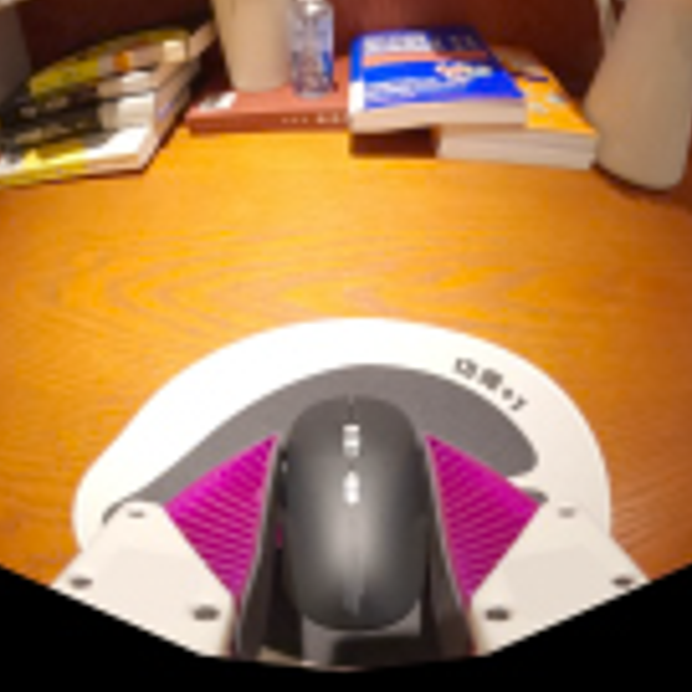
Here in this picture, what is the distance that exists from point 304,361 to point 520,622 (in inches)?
7.46

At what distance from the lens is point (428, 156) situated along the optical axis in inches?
13.94

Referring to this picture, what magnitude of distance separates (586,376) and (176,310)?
249mm

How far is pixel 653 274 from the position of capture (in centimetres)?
27.4

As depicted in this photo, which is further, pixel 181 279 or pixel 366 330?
pixel 181 279

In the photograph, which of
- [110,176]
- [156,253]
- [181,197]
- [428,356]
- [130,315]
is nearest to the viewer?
[428,356]

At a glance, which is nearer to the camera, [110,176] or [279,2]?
[279,2]

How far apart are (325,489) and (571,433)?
0.13 m

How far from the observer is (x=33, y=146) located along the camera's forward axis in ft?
1.16

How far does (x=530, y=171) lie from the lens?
342mm

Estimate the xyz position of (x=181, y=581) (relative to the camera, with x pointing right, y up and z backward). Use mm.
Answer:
(-33, -51, -79)

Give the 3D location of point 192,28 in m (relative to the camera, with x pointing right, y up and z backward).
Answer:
(-0.158, 0.310, -0.346)

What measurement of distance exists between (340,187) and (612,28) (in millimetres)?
333

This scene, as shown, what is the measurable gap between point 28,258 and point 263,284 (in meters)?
0.21

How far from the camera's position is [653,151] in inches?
11.95

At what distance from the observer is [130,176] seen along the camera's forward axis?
0.35m

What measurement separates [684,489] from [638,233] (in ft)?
0.69

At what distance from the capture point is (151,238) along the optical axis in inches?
12.01

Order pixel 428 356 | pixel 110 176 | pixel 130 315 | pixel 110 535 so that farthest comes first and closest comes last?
pixel 110 176 → pixel 130 315 → pixel 428 356 → pixel 110 535

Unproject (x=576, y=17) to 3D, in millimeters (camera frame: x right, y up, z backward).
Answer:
(297, 394, -391)

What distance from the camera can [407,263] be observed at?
28.4 cm

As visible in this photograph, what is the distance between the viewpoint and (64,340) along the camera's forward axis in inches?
9.93

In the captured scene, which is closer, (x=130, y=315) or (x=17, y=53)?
(x=130, y=315)
